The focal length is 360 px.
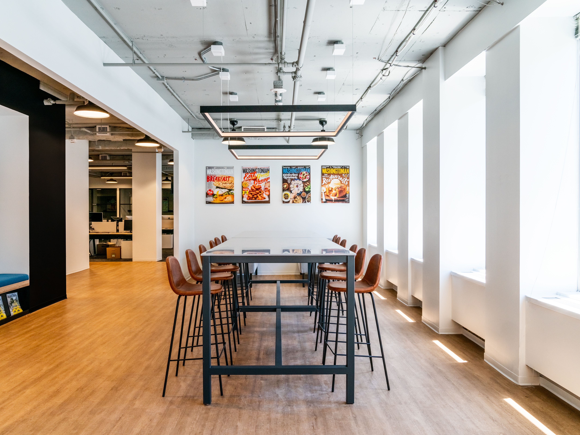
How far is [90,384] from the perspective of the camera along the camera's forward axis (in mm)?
3004

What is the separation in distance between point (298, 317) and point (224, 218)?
4545 mm

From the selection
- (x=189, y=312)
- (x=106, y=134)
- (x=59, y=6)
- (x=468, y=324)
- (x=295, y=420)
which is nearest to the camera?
(x=295, y=420)

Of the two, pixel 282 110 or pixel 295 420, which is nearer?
pixel 295 420

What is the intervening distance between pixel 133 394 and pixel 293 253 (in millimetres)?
1690

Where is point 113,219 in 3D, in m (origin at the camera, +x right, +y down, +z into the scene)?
(-6.36, 0.06, 12.86)

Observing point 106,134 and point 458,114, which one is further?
point 106,134

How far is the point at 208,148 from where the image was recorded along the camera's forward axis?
911 centimetres

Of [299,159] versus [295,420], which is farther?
[299,159]

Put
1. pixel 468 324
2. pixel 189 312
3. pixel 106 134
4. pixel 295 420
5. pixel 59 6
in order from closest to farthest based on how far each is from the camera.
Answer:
pixel 295 420
pixel 59 6
pixel 468 324
pixel 189 312
pixel 106 134

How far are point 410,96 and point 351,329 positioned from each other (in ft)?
13.8

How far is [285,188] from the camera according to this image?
9094 mm

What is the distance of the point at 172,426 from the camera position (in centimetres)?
238

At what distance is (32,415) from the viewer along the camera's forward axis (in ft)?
8.24

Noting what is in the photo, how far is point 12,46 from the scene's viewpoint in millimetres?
2866

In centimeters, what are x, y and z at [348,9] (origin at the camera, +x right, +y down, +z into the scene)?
(59, -210, 367)

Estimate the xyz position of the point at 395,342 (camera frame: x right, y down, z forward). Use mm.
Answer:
(1182, 1408, 4088)

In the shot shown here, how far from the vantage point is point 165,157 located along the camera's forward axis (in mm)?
12675

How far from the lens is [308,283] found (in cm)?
561

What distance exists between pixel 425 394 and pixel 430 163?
114 inches

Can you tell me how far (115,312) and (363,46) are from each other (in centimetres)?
505

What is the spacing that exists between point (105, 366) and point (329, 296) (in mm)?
2546

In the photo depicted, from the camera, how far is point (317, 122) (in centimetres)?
834
